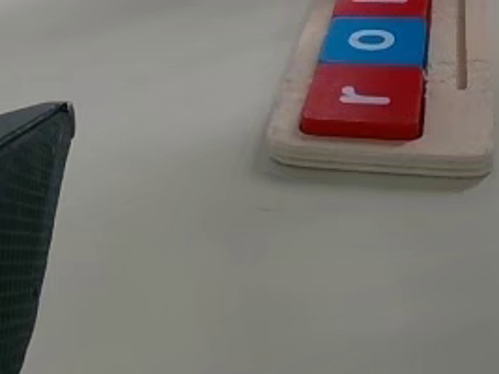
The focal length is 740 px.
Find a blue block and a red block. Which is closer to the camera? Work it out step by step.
Blue block: pixel (357, 40), depth ~ 23.2 cm
Red block: pixel (354, 101), depth ~ 20.2 cm
Depths: 20.2 < 23.2
Closer: red block
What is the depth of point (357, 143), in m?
0.193
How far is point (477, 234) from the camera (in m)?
0.169
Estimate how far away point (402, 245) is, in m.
0.169
